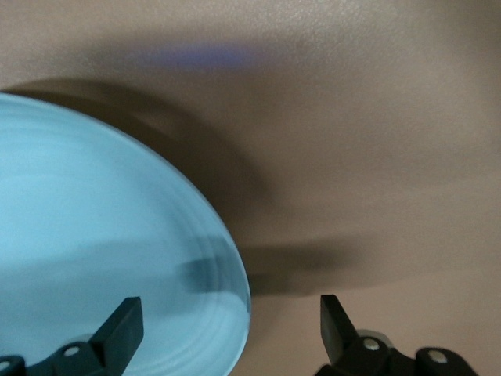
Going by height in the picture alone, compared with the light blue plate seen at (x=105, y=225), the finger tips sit lower.
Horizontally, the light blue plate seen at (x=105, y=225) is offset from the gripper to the left.
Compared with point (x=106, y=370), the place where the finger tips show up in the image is higher.
